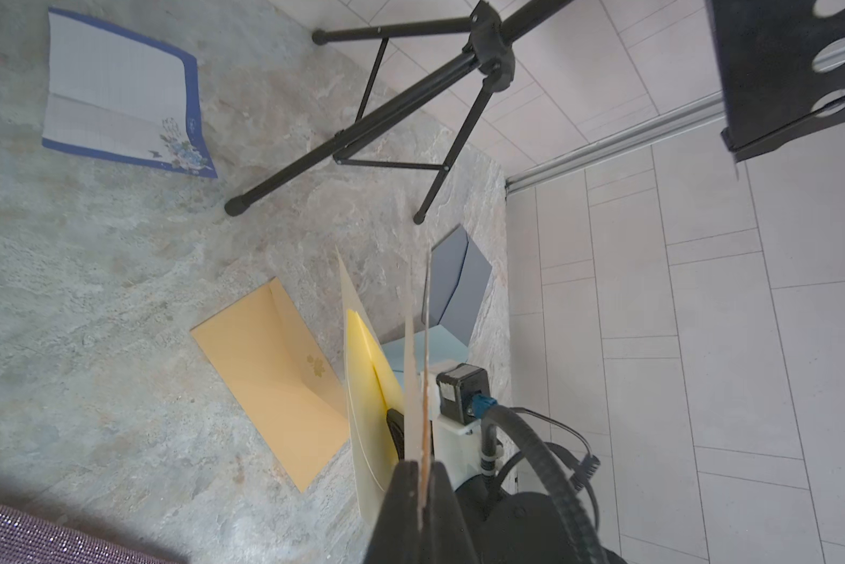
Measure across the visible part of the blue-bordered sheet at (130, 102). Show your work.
Real span ≈ 12.9 cm
Opposite edges: (120, 161), (142, 35)
Apparent span = sqrt((142 - 120)^2 + (161 - 35)^2) = 128 px
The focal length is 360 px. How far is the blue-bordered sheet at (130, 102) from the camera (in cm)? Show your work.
Distance from the camera = focal length * real span / apparent span = 360 * 12.9 / 128 = 36.3 cm
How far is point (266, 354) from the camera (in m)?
0.418
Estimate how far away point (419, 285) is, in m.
0.616
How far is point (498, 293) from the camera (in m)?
0.783
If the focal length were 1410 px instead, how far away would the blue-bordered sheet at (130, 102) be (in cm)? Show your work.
Distance from the camera = focal length * real span / apparent span = 1410 * 12.9 / 128 = 142.1 cm
